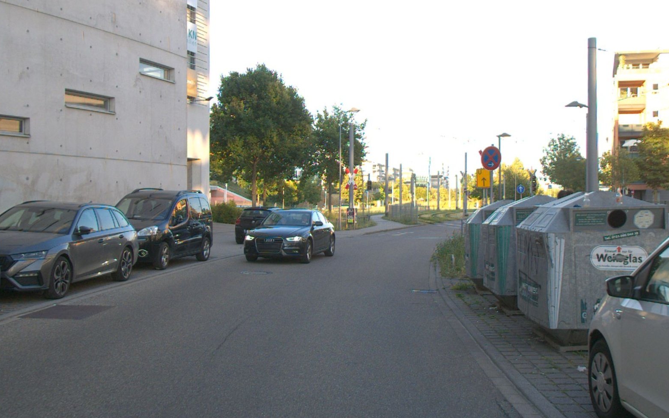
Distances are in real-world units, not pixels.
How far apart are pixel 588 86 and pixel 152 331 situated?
1852cm

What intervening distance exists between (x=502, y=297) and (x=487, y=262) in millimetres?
571

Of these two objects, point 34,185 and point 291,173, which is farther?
point 291,173

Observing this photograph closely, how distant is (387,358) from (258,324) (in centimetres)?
233

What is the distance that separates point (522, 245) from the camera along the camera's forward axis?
8.36 meters

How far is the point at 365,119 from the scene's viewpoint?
64.0 meters

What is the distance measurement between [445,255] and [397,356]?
12.4 meters

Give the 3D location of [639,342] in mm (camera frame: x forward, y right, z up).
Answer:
(4321, 1899, -790)

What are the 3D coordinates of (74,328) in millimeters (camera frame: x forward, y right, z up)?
(8340, -3132, -1370)

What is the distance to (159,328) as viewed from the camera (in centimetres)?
844

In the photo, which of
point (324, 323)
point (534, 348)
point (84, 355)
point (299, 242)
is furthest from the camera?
point (299, 242)

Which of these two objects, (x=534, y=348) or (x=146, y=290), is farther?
(x=146, y=290)

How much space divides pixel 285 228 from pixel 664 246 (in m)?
15.2

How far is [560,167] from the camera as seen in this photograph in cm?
7777

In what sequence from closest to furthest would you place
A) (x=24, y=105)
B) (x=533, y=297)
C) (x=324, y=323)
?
(x=533, y=297), (x=324, y=323), (x=24, y=105)

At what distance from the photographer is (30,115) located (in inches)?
794

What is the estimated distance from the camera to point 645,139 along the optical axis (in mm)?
68547

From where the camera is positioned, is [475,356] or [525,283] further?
[525,283]

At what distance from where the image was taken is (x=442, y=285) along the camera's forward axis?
46.0ft

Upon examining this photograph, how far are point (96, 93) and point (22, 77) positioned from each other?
9.00 feet

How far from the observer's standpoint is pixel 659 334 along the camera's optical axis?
13.1 ft

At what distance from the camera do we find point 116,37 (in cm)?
2314

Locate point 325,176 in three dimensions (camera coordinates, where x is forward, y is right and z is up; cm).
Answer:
(6372, -84, 288)
